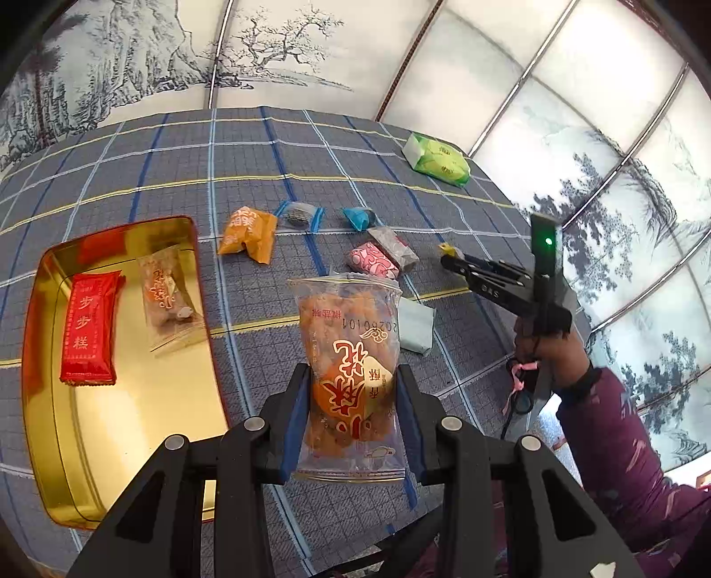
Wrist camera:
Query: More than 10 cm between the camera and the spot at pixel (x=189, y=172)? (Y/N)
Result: Y
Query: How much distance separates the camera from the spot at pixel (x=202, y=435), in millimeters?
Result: 166 mm
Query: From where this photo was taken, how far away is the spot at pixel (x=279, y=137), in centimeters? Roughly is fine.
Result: 41 cm
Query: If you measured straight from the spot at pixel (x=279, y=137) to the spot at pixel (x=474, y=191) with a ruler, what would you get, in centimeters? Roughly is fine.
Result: 45 cm
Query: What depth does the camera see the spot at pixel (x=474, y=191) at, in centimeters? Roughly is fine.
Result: 57 cm
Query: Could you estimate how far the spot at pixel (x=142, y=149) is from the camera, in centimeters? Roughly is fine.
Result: 29 cm
